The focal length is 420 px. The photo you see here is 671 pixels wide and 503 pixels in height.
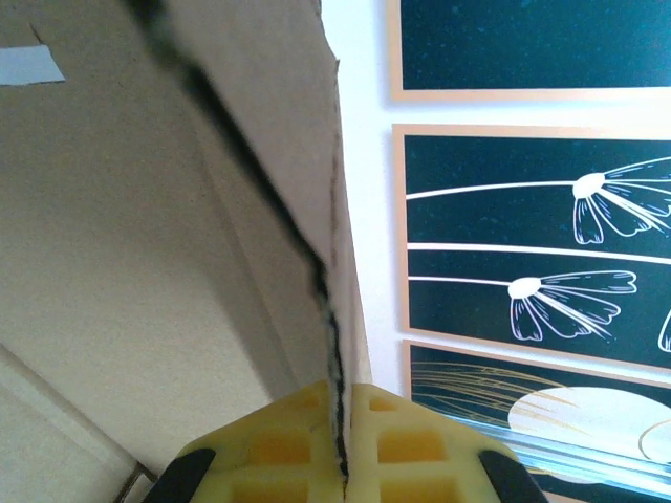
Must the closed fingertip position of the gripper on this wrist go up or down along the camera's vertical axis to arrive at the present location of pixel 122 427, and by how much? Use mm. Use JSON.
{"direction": "down", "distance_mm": 67}

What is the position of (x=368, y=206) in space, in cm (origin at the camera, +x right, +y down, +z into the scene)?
(3.9, -5.2, 45.8)

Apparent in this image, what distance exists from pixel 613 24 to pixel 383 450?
34.1 centimetres

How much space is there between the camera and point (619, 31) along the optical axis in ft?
0.935

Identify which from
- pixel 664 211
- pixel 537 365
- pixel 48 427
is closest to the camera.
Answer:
pixel 48 427

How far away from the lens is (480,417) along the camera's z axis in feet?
2.369

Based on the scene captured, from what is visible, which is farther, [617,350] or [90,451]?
[617,350]

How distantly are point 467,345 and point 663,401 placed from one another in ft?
0.857

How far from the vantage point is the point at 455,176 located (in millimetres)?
402

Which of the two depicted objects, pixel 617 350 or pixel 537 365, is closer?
pixel 617 350

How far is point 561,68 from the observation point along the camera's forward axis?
311mm

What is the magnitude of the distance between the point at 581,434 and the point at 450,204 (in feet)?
1.651

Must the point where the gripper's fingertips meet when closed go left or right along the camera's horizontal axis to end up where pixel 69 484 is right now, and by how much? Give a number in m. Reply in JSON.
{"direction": "left", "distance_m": 0.137}

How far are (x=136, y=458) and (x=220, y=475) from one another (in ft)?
0.795

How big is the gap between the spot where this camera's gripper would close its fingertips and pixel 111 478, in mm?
216

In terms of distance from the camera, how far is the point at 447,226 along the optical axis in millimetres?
448

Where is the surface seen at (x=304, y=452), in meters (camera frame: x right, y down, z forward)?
(-0.005, 0.034, 0.072)

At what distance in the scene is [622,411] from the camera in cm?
58.8

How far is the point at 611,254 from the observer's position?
0.412 meters

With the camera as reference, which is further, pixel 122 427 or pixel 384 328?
pixel 384 328

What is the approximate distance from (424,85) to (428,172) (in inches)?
3.42

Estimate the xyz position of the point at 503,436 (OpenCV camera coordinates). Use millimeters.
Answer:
(299, 321, 723)

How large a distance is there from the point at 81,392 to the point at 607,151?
1.355 feet

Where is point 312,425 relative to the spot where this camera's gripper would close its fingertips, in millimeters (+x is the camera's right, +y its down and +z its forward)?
(-5, -4, -21)

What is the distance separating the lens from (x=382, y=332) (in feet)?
2.047

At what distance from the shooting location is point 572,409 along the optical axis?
0.622 meters

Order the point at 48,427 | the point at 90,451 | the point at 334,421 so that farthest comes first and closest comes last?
the point at 90,451 → the point at 48,427 → the point at 334,421
